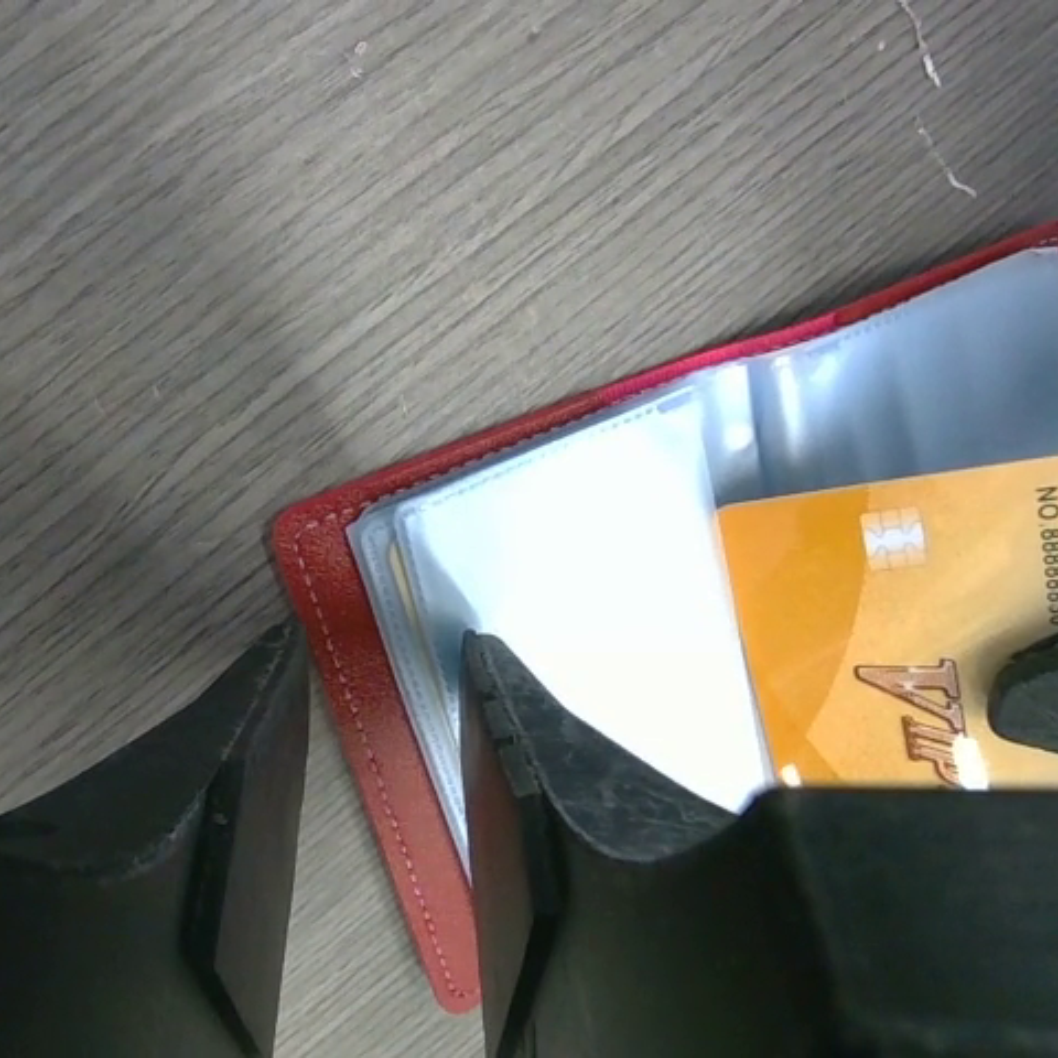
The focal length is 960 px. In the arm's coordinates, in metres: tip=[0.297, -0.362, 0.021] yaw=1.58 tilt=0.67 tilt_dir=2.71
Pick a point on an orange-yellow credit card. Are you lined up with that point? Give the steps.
Orange-yellow credit card: at (904, 578)
Spot straight below the gripper: (367, 640)
Gap right in the picture ≈ 0.085 m
Gap up in the picture ≈ 0.009 m
Picture right, in the arm's axes = (cos(yaw), sin(yaw)) = (cos(1.58), sin(1.58)) = (-0.009, 1.000)
Picture up, in the arm's axes = (-sin(yaw), cos(yaw)) = (-1.000, -0.009)
Move = gap right × picture right + gap up × picture up = 0.085 × (-0.009, 1.000) + 0.009 × (-1.000, -0.009) = (-0.010, 0.085) m
New position = tip + move = (0.297, -0.362) + (-0.010, 0.085) = (0.287, -0.277) m
Distance to move = √((-0.010)² + 0.085²) = 0.086 m
Lined up (within 0.02 m)? 0.086 ≥ 0.02, so no
